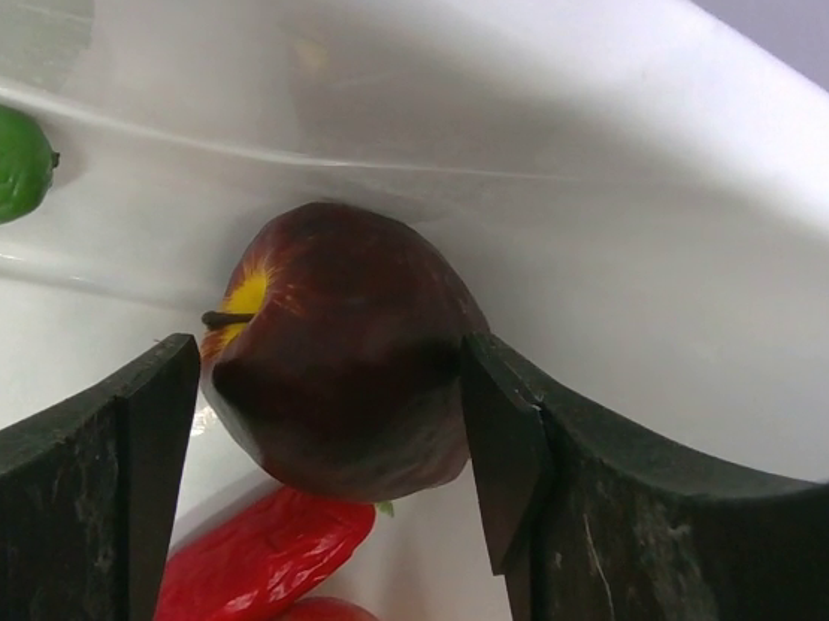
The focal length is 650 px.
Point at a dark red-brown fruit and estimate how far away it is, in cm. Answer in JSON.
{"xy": [347, 314], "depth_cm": 13.3}
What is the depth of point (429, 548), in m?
0.208
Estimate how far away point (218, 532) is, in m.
0.195
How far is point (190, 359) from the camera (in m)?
0.142
